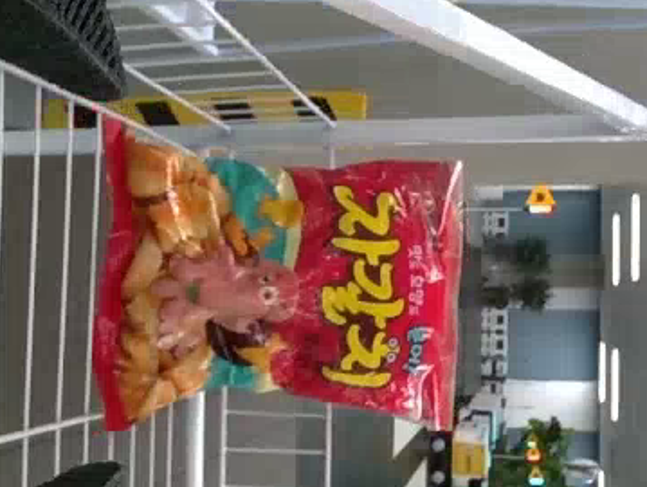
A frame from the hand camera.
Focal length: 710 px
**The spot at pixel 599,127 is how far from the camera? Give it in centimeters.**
about 44.9cm

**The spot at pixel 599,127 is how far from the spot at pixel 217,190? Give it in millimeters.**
about 246mm

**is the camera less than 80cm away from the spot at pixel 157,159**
yes

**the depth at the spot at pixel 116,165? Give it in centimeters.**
about 41.2cm

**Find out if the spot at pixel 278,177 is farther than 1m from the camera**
no

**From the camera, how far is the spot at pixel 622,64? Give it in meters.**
about 1.408m

